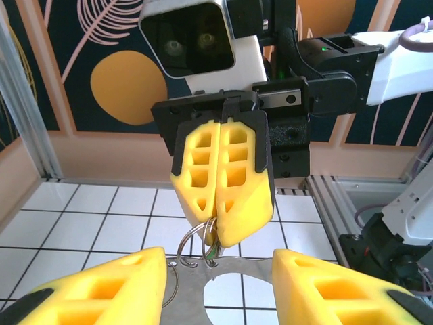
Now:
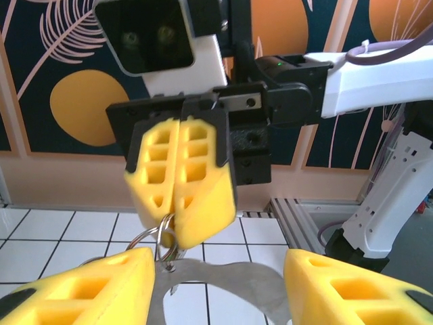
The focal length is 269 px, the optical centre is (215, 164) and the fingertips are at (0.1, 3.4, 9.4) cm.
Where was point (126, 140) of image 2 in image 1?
[170, 138]
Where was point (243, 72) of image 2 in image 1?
[284, 60]
